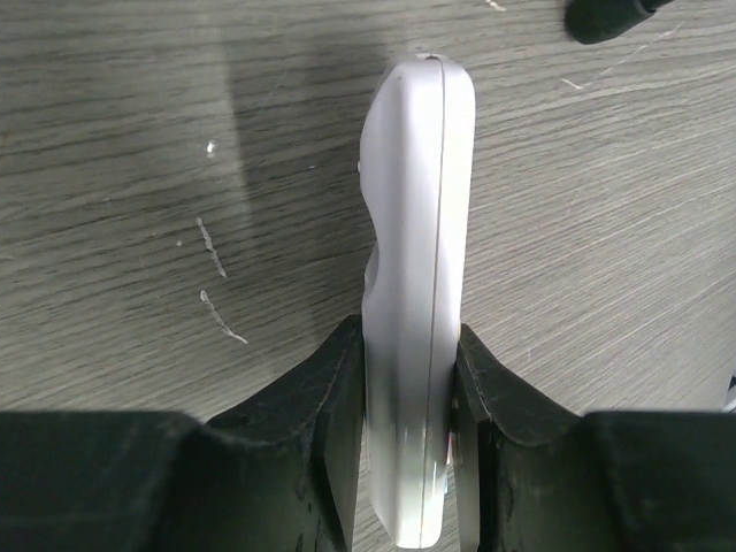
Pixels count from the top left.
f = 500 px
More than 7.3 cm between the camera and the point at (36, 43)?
Yes
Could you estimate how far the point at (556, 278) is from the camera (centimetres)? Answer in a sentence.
From the look of it, the point at (556, 278) is 21.3 cm from the camera.
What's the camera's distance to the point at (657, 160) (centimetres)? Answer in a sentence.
The photo places the point at (657, 160) at a depth of 22.4 cm.
